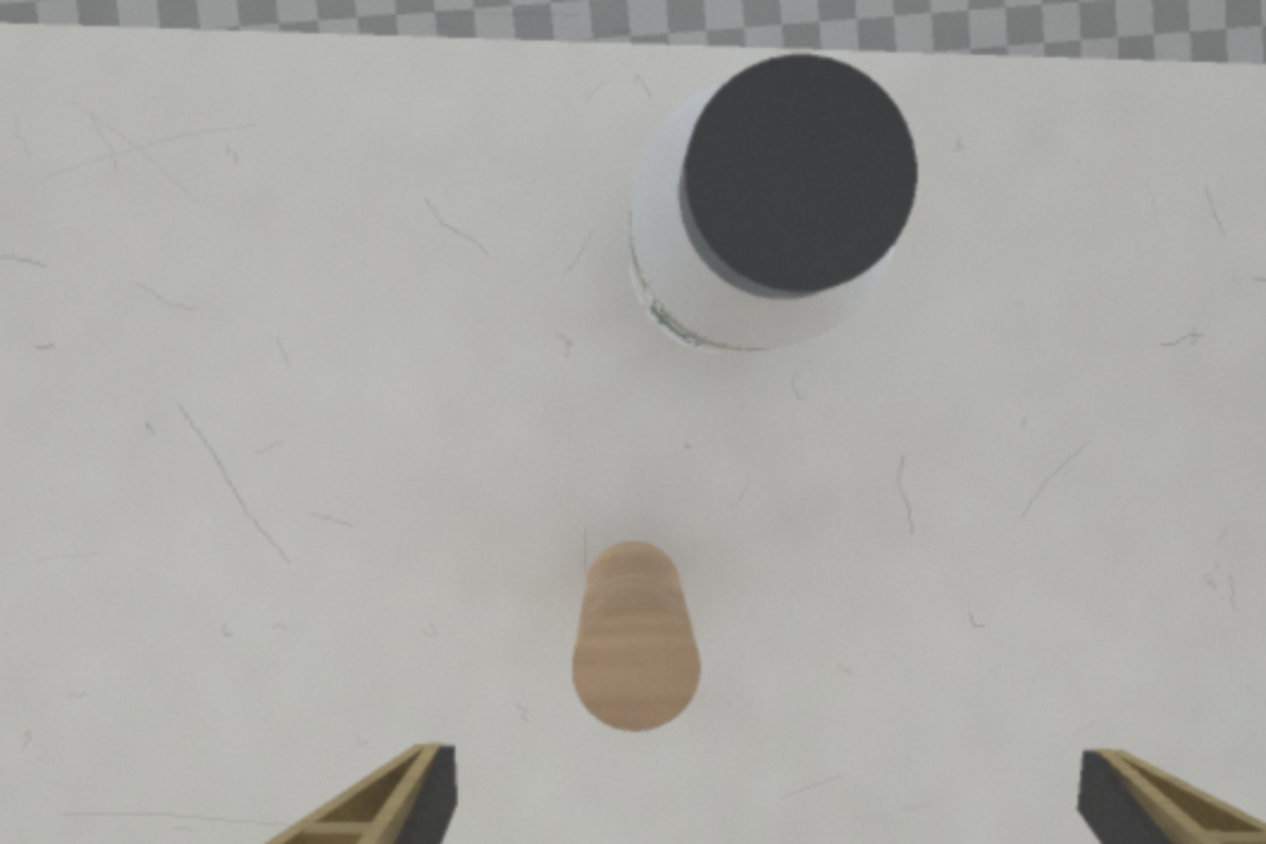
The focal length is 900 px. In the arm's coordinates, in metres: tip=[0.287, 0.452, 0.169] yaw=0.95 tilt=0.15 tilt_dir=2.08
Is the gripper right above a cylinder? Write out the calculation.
Cylinder: pixel (635, 640)
Going straight down, the gripper lands at: (695, 572)
Offset right in the image ~ -0.015 m
Offset up in the image ~ 0.002 m
Image right, in the arm's axes = (cos(yaw), sin(yaw)) = (cos(0.95), sin(0.95)) = (0.582, 0.813)
Image up, in the arm's axes = (-sin(yaw), cos(yaw)) = (-0.813, 0.582)
Move = offset right * image right + offset up * image up = -0.015 * (0.582, 0.813) + 0.002 * (-0.813, 0.582) = (-0.010, -0.011) m
Goal = tip + move = (0.287, 0.452) + (-0.010, -0.011) = (0.277, 0.441) m
Length of the move = sqrt((-0.010)**2 + (-0.011)**2) = 0.015 m
Lined up (within 0.02 m)? 0.015 < 0.02, so yes
